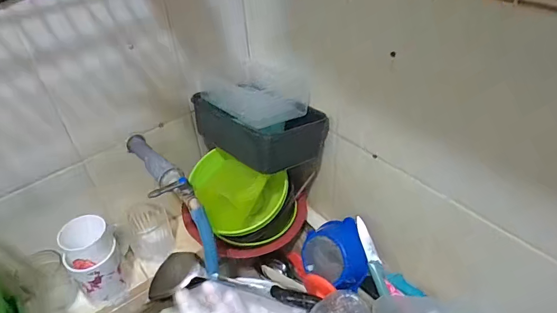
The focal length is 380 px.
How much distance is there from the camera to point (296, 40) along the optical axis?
1.897 ft

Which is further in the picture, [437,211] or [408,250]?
[408,250]

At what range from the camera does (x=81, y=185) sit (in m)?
0.635

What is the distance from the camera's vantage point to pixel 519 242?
1.476 feet

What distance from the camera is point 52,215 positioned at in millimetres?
627

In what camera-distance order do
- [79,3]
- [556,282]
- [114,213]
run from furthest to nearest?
[114,213] > [79,3] > [556,282]

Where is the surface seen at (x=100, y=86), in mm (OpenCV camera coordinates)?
(-270, -106, 575)

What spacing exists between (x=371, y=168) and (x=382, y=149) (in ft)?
0.182

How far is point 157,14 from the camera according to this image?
1.904 ft

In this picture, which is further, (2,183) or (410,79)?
(2,183)

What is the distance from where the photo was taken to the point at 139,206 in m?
0.733

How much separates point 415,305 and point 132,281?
1.617ft

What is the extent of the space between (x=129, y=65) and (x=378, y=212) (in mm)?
467

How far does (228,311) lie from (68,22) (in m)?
0.428

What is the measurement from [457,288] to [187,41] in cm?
57.4

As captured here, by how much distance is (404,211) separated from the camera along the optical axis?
59.2cm

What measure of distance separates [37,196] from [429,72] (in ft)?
1.975

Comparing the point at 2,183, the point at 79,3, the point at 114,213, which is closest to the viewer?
the point at 79,3

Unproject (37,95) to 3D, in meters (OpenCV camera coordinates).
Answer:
(-0.333, -0.084, 0.524)

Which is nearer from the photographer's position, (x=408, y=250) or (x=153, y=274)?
(x=408, y=250)

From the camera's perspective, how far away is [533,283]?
1.562ft

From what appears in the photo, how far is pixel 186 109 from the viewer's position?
27.15 inches

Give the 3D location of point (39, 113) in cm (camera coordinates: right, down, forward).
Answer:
(-33.9, -6.0, 53.9)
